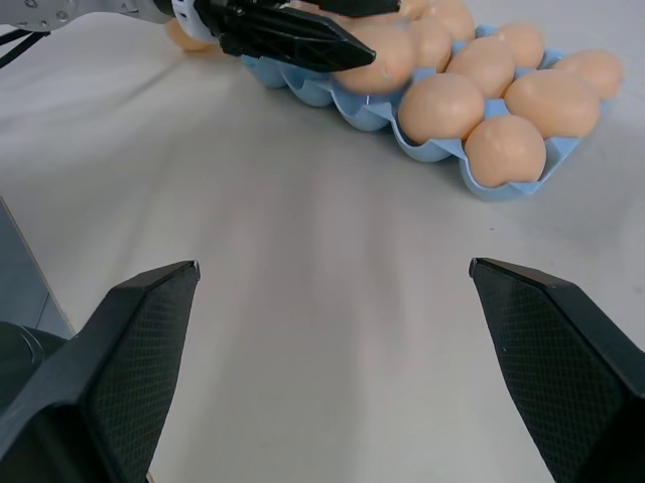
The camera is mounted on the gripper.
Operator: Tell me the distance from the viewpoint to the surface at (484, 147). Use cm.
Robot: Maybe 20.2 cm.
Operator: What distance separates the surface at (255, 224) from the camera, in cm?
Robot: It's 22.1 cm away.
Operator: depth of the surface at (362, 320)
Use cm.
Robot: Approximately 18.3 cm.
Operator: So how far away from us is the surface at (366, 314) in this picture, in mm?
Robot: Approximately 185 mm.
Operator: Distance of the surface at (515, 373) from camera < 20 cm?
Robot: Yes.
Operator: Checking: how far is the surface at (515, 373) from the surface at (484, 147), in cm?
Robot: 14.8 cm
